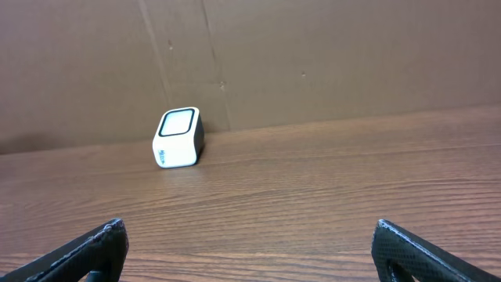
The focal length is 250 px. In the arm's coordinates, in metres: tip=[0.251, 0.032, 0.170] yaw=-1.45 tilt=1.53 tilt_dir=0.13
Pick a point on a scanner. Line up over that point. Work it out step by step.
Scanner: pixel (178, 138)
Where the gripper would land: below the picture
Offset right in the picture ~ -0.168 m
Offset up in the picture ~ 0.394 m
Picture right, in the arm's axes = (cos(yaw), sin(yaw)) = (cos(-1.45), sin(-1.45)) = (0.121, -0.993)
Picture up, in the arm's axes = (-sin(yaw), cos(yaw)) = (0.993, 0.121)
Move = offset right * picture right + offset up * picture up = -0.168 * (0.121, -0.993) + 0.394 * (0.993, 0.121) = (0.371, 0.214) m
Goal = tip + move = (0.251, 0.032) + (0.371, 0.214) = (0.622, 0.246) m
Distance to move = sqrt(0.371**2 + 0.214**2) = 0.428 m
Lined up to begin with (within 0.02 m)? 0.428 >= 0.02, so no
